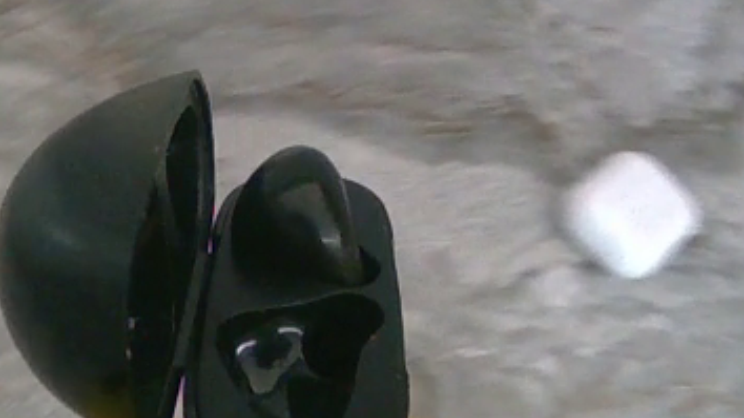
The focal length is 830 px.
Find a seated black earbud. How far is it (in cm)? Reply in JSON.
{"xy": [293, 213], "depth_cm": 8.5}
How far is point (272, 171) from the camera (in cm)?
8.8
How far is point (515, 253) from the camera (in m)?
0.321
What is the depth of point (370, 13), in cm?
38.5
